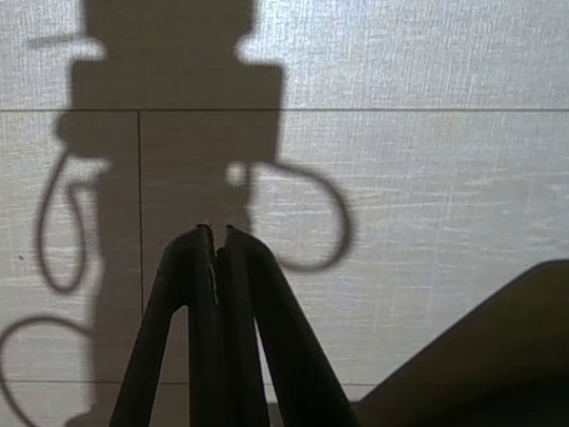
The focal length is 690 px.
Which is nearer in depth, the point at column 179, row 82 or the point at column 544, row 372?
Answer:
point at column 179, row 82
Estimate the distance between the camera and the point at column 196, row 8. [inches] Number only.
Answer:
16.5
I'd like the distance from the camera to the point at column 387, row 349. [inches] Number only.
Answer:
20.0
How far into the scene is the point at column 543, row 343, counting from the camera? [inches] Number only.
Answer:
20.6
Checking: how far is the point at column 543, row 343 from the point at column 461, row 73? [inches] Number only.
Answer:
8.1
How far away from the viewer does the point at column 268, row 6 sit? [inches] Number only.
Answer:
16.8
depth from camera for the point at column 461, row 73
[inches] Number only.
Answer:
17.9
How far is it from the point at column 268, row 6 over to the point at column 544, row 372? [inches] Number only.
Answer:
12.9
